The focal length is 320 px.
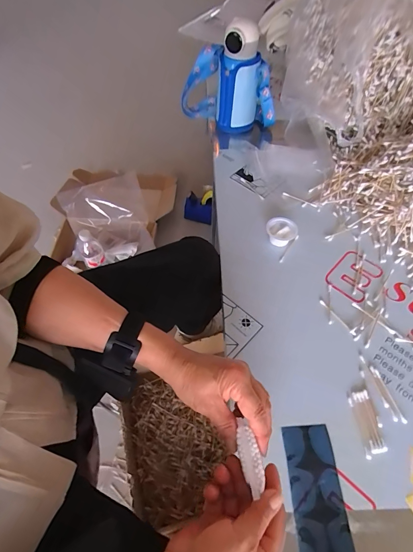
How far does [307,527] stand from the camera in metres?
0.356

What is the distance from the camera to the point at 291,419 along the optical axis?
1.374 ft

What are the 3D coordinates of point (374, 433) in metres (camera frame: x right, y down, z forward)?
(0.216, 0.202, 0.408)

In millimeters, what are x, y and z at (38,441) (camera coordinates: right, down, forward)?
(-152, 150, 288)

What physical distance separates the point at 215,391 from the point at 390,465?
0.254 m

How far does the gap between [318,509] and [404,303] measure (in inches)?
12.94

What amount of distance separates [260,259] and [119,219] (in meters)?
0.690

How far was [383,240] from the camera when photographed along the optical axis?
0.579 metres

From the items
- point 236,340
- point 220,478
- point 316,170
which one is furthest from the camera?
point 316,170

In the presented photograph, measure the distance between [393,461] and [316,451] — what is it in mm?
93

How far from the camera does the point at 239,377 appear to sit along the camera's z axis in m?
0.322

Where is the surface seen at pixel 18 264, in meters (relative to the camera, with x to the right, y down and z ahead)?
(-0.185, -0.012, 0.312)

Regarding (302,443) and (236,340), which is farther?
(236,340)

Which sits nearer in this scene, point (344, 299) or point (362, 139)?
point (344, 299)

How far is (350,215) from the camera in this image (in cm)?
61.5

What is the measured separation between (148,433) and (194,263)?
0.436m

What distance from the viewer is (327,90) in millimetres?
681

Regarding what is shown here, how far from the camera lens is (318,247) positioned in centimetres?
57.8

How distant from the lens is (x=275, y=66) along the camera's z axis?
104.3 cm

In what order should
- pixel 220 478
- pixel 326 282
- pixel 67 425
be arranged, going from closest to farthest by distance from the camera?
pixel 220 478
pixel 67 425
pixel 326 282

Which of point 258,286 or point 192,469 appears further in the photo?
point 192,469

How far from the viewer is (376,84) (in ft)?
2.137

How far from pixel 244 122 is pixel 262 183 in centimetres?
21.1
